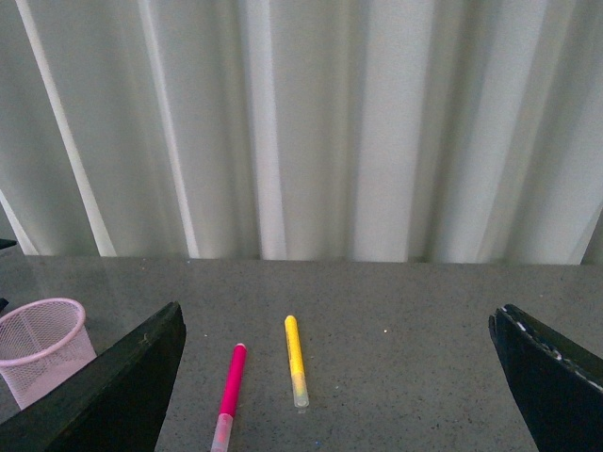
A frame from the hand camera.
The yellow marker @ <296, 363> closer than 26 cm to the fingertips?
No.

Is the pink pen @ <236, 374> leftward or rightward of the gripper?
Left.

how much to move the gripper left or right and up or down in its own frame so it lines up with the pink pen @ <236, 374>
Left by 8.4 cm, down by 28.8 cm.

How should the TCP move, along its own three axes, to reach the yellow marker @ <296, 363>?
Left by 1.5 cm, down by 28.3 cm, forward by 22.5 cm.

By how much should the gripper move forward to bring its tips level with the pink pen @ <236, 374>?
21.3 cm.

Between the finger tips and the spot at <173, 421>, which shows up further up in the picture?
The finger tips.

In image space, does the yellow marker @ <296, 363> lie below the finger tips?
Yes.

